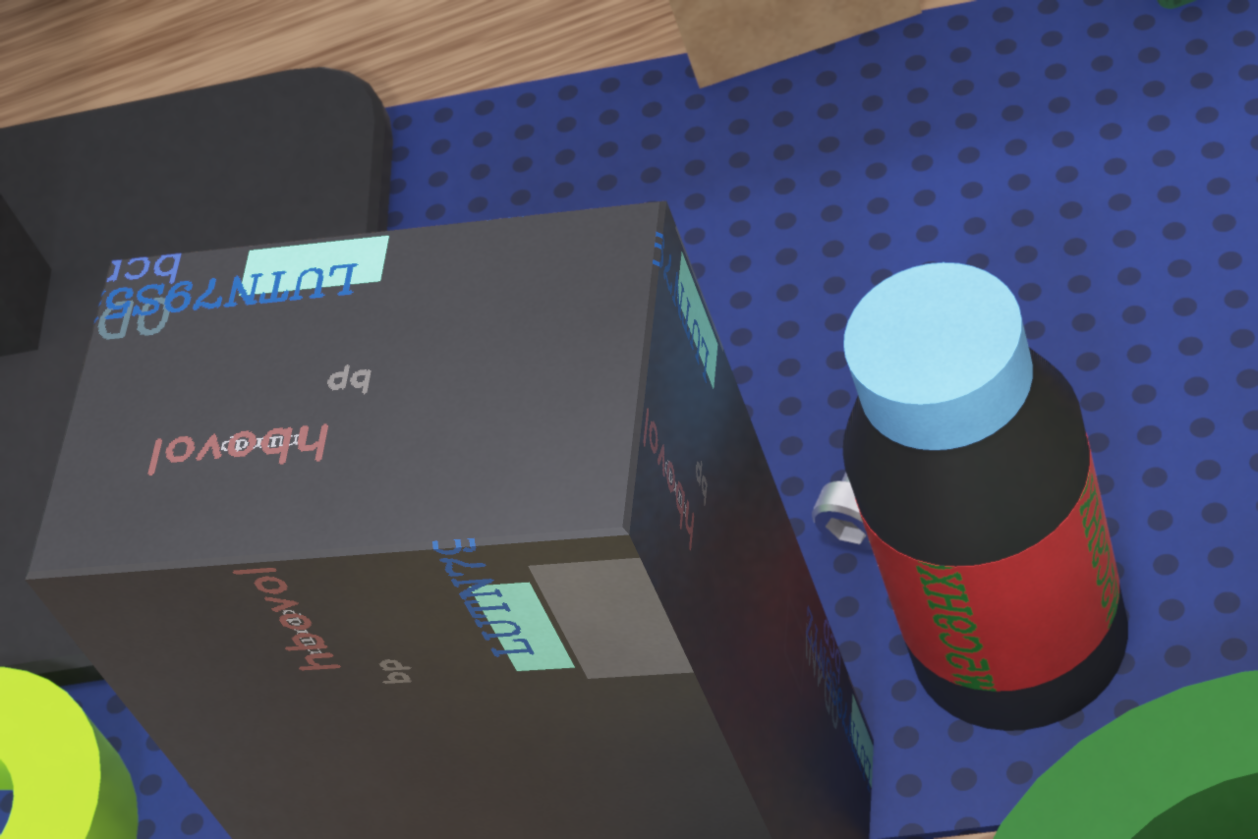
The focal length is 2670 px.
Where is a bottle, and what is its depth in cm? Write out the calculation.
Location: (981, 501)
Edges: (866, 534), (1092, 459)
Apparent size = √((1092 - 866)² + (534 - 459)²) = 238 px
Real size ≈ 4.2 cm
Distance = focal length × real size / apparent size = 2670 × 4.2 / 238 = 47.1 cm
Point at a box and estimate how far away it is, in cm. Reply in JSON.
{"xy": [448, 543], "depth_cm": 36.5}
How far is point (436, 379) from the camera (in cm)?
38.3
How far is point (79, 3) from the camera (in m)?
0.721
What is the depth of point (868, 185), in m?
0.602
